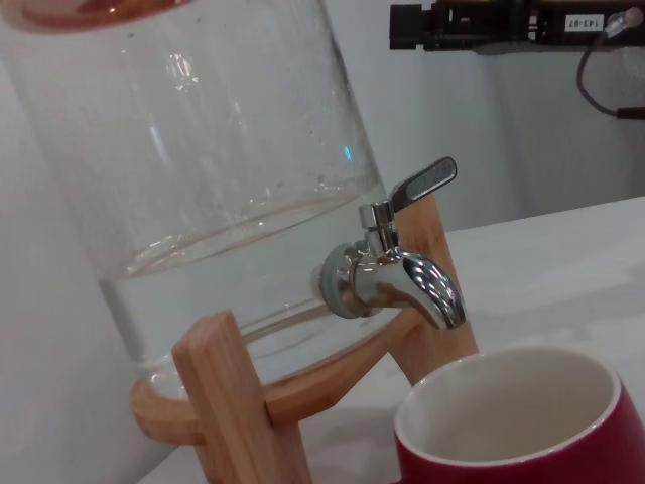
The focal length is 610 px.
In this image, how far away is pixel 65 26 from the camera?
260 millimetres

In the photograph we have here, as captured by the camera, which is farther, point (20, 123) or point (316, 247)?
point (20, 123)

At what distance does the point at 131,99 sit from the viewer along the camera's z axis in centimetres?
25.6

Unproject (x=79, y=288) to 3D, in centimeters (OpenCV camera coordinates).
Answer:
(-16.6, 3.1, 43.3)

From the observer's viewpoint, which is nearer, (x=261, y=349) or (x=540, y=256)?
(x=261, y=349)

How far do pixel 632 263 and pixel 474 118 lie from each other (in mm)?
619

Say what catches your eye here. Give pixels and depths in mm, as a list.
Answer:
- lever handle [423, 180]: 258 mm

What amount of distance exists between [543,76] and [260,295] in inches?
42.94

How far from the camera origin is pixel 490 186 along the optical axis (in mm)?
1114

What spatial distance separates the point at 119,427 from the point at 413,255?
0.300m

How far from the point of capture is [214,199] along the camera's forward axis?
25.4cm

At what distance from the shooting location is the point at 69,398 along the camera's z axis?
418 millimetres

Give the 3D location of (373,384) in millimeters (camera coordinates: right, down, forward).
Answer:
(43, 106, 463)

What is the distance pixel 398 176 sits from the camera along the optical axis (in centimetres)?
86.9

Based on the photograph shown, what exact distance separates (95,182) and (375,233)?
0.124 m

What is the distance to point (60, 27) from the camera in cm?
26.1

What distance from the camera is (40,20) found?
266 millimetres
